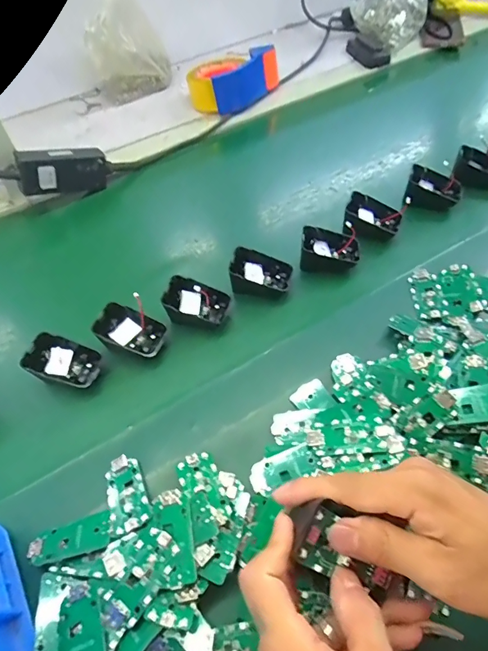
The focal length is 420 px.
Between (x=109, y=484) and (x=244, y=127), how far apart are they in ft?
2.230

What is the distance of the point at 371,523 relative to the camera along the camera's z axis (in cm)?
23.5

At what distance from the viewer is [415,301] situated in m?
0.448

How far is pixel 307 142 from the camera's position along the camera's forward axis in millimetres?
798

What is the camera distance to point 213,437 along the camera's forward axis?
37.4cm

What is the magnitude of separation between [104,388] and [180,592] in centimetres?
20.3

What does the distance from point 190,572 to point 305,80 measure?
2.900 feet

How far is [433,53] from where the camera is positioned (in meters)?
0.839

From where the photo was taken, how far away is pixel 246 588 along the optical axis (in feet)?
0.699

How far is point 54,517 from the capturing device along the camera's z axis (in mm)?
343

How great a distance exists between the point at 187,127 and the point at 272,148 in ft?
0.653

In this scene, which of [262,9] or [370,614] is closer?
[370,614]

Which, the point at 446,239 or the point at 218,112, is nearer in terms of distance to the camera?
the point at 446,239

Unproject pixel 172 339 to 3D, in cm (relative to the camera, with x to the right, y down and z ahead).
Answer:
(-7.7, 1.5, 45.6)

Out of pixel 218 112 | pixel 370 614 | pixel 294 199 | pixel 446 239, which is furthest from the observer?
pixel 218 112

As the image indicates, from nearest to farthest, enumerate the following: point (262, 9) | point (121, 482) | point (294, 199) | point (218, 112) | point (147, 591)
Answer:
point (147, 591)
point (121, 482)
point (294, 199)
point (218, 112)
point (262, 9)

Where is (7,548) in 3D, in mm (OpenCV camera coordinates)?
(-181, 170, 322)

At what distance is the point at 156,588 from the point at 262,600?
12.2 centimetres

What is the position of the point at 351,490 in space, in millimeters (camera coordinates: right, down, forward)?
(61, 93, 238)

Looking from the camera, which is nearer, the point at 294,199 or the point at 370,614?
the point at 370,614

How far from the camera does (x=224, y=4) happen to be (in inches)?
46.82

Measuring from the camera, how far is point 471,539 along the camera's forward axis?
0.212 metres

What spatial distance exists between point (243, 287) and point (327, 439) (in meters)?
0.189
